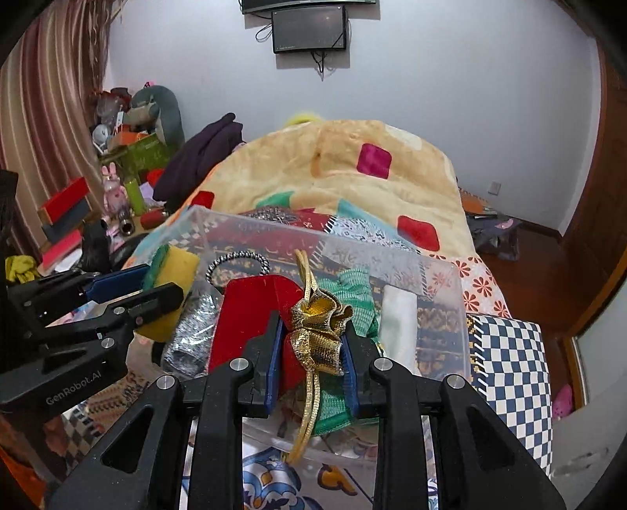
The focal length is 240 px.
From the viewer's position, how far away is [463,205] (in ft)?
3.589

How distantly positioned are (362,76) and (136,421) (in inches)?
58.15

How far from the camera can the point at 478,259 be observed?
14.31 inches

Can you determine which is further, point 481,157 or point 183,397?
point 481,157

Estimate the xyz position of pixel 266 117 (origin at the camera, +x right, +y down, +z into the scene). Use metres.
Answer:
(-0.247, -0.887, 1.304)

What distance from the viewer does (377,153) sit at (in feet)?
1.841

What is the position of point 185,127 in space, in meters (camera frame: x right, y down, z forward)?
(-0.873, -0.961, 1.410)

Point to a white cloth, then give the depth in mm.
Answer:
[398,314], 140 mm

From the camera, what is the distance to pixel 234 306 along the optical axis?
136 mm

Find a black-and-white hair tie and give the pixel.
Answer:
(237,260)

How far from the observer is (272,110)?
1264 mm

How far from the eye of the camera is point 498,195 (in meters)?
1.236

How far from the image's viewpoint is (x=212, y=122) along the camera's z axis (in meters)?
1.367

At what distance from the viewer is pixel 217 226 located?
0.766 ft

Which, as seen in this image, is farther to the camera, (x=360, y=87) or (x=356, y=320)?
(x=360, y=87)

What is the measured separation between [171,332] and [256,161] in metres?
0.597

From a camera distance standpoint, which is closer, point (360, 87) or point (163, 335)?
point (163, 335)

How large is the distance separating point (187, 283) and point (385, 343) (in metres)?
0.141

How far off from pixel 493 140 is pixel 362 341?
5.401 ft
